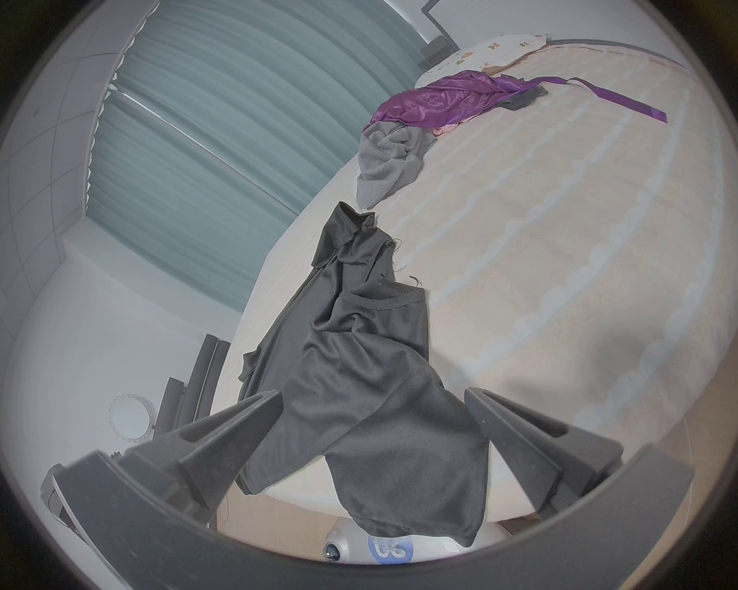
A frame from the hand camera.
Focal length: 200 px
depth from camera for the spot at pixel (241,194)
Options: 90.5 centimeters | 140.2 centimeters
140.2 centimeters
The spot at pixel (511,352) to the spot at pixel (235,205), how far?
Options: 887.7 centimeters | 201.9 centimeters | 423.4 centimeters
201.9 centimeters
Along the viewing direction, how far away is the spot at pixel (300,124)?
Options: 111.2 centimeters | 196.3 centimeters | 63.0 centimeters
111.2 centimeters
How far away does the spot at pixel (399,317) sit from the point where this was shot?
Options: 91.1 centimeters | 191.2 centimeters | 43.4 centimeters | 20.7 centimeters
20.7 centimeters
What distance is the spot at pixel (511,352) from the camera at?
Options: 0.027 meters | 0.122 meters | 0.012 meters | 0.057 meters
0.122 meters
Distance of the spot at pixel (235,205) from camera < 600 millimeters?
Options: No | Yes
No
